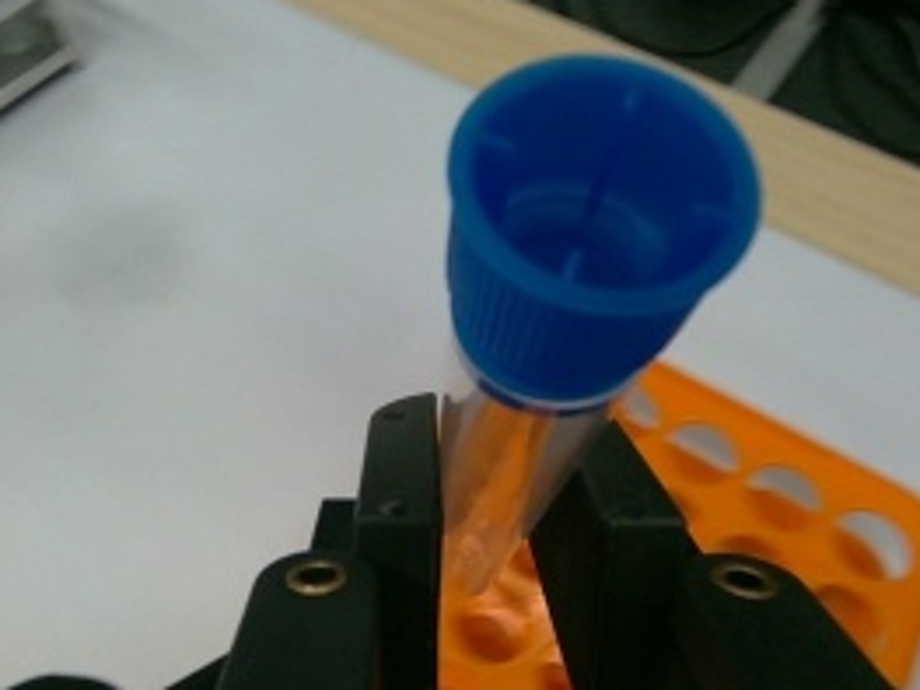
[request] Width across the blue cap, please.
[reply] Somewhere near 1.9 cm.
